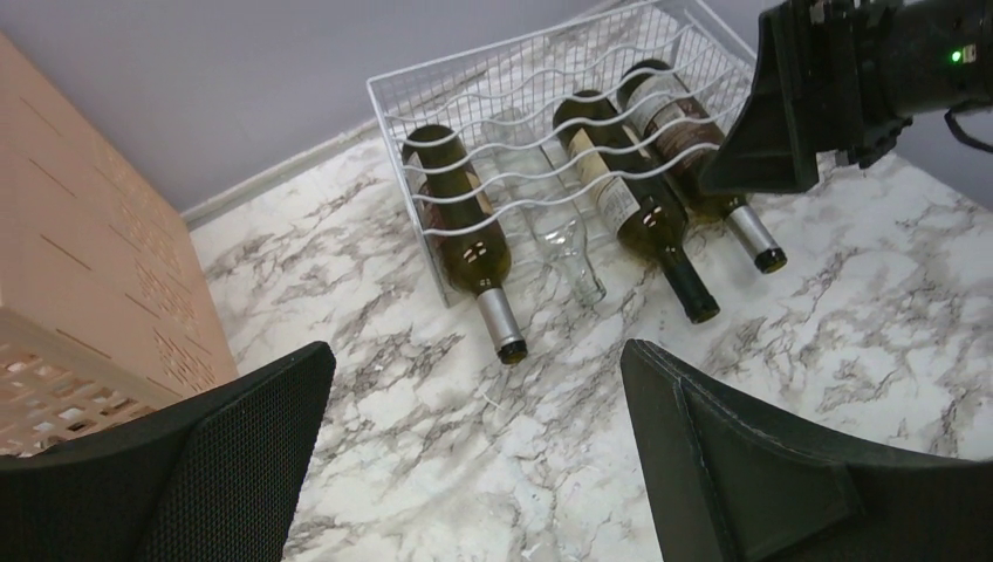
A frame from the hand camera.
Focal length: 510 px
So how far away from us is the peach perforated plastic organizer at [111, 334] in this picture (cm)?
33.2

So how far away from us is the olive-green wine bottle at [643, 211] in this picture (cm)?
49.9

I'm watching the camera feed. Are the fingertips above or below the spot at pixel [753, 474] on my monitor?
above

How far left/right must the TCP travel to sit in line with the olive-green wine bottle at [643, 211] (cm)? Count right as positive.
+15.0

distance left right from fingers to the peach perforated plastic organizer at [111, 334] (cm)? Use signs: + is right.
-24.9

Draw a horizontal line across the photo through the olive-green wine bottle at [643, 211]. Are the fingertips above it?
no

